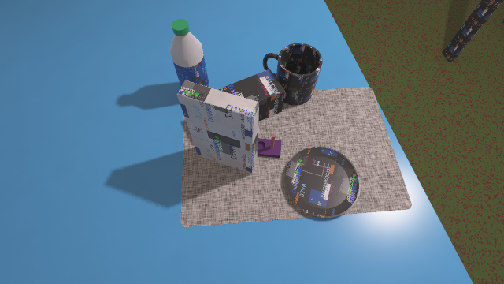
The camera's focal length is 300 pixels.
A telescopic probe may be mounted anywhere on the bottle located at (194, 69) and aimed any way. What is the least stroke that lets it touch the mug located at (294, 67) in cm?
Roughly 12.7 centimetres
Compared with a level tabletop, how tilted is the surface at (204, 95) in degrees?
Roughly 0 deg
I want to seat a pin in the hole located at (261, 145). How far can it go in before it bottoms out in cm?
Roughly 0.7 centimetres
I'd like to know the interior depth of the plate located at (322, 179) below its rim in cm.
Roughly 0.8 centimetres
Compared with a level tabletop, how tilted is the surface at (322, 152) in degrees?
Roughly 25 deg
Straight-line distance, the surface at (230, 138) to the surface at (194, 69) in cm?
Roughly 18.9 centimetres
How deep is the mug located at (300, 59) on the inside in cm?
Roughly 9.4 centimetres
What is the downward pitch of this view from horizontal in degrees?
Roughly 62 deg
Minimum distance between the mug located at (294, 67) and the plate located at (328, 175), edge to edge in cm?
Roughly 11.4 centimetres
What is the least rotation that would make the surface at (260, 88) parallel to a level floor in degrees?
Roughly 0 deg
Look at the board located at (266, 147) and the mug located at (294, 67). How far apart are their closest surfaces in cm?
Roughly 10.0 centimetres
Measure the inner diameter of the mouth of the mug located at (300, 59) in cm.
Roughly 8.2 centimetres
